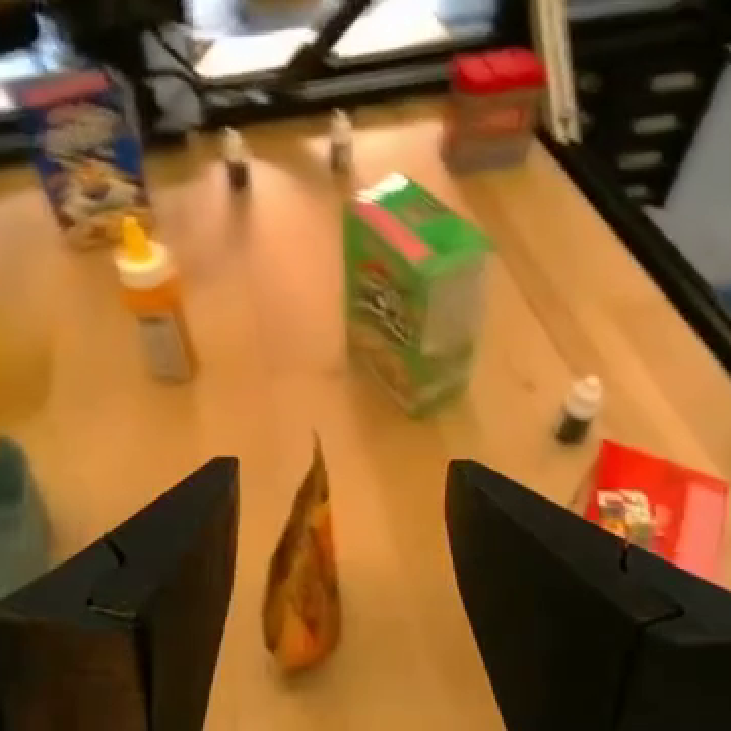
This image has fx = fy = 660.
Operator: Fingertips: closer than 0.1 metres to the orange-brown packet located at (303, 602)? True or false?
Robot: false
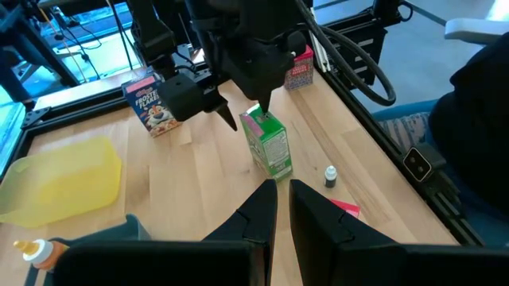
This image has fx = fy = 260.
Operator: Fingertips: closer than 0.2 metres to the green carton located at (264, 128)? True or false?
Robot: false
